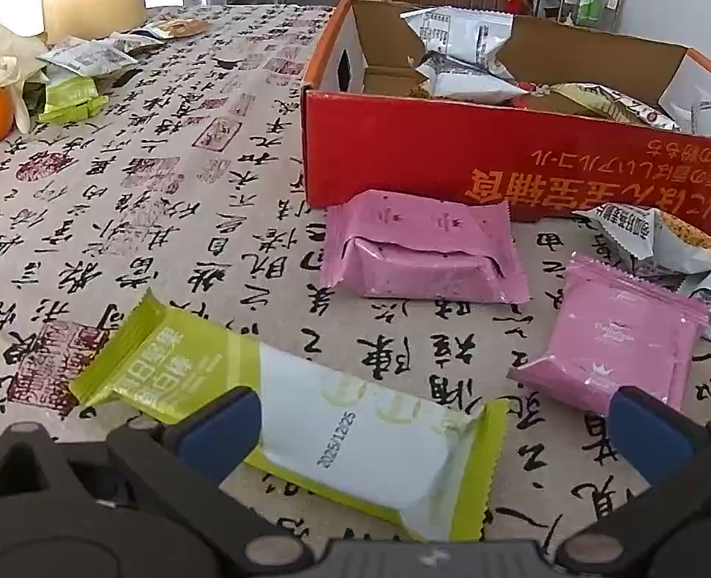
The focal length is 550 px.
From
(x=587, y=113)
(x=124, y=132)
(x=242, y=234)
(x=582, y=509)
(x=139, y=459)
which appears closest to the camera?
(x=139, y=459)

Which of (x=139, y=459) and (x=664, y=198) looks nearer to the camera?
(x=139, y=459)

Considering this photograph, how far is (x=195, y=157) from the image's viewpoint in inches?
13.28

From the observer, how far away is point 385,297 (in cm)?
24.8

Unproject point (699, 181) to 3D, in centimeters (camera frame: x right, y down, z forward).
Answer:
(19.4, -6.0, 26.2)

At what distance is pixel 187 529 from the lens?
0.07 metres

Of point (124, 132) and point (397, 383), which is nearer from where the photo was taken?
point (397, 383)

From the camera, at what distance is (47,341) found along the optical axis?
219mm

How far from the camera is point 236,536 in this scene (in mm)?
65

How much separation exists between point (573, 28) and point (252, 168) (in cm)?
30.6

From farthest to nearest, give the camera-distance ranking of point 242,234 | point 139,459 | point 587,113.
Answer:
point 587,113 → point 242,234 → point 139,459

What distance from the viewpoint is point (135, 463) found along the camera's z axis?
0.08m

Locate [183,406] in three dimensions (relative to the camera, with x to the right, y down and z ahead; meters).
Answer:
(-0.058, 0.039, 0.173)

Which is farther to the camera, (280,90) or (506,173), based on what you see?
(280,90)

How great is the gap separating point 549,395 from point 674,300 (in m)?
0.09

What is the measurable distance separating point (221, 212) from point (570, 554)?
26.7cm

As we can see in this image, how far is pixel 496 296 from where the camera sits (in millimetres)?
235

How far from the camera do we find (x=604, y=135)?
0.25 metres

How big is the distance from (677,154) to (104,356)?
0.29 metres

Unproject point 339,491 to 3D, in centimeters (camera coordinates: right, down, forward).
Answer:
(-0.6, 6.0, 15.6)

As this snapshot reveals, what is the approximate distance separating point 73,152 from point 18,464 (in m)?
0.33

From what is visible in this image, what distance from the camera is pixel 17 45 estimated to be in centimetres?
38.2

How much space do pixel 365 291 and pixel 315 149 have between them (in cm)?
7.9
